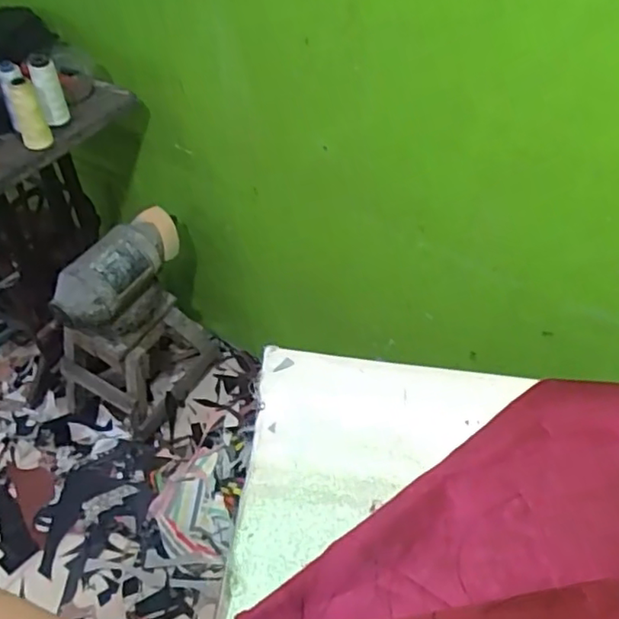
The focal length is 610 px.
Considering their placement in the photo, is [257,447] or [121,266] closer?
[257,447]

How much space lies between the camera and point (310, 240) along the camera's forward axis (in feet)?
3.971

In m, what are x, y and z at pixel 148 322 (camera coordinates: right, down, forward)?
(-0.336, 0.026, 1.271)

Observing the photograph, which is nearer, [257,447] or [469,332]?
[257,447]

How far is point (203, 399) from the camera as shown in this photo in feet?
5.064

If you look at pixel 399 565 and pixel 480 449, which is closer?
pixel 399 565

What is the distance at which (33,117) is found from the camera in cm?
94.5

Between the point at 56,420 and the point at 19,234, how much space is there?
18.02 inches

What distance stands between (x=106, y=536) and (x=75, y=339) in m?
0.425

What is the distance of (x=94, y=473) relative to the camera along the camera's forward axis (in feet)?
4.631

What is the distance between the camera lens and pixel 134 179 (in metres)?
1.366

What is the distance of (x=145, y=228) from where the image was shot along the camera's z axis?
3.977 feet

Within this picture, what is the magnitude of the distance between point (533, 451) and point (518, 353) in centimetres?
48.1

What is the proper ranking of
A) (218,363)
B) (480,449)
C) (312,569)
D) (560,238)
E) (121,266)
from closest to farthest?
1. (312,569)
2. (480,449)
3. (560,238)
4. (121,266)
5. (218,363)

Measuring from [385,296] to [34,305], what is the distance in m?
0.778

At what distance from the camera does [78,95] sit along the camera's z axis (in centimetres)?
107.6

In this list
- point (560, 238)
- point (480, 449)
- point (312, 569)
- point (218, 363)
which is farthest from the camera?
point (218, 363)

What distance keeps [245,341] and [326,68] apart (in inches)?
33.50

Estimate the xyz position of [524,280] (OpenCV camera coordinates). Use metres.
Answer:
(0.359, -0.048, 1.005)

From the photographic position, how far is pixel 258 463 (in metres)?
0.639

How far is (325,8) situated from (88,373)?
0.942 metres

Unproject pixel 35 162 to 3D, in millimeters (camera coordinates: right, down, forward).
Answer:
(-445, -239, 985)

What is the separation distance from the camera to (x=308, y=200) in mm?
1129
